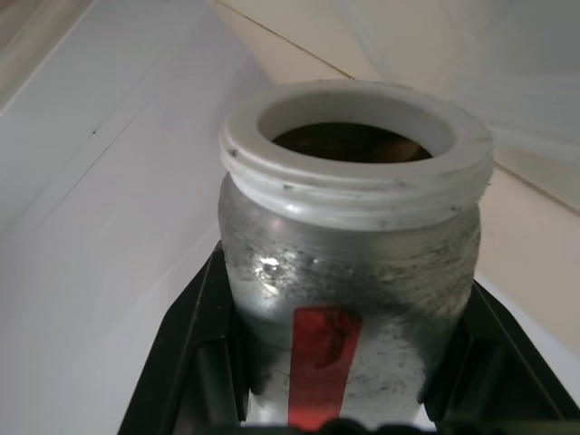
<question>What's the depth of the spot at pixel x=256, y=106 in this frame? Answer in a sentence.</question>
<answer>It's roughly 60 mm from the lens.</answer>
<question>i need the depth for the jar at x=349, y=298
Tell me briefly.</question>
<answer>Maybe 54 mm.</answer>
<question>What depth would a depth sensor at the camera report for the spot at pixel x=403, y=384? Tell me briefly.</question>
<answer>About 64 mm from the camera.</answer>
